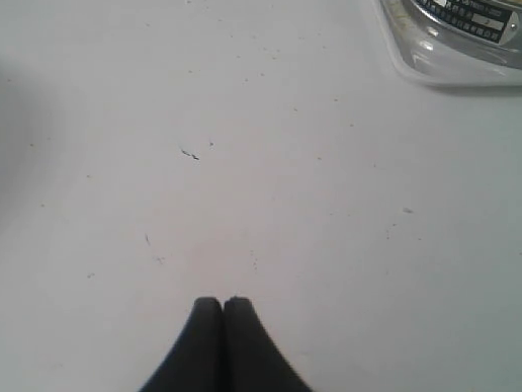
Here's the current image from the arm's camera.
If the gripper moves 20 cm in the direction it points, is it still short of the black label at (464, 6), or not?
yes
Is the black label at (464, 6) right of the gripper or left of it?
right
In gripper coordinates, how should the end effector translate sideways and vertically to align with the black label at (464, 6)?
17.2 cm to the right / 7.6 cm up
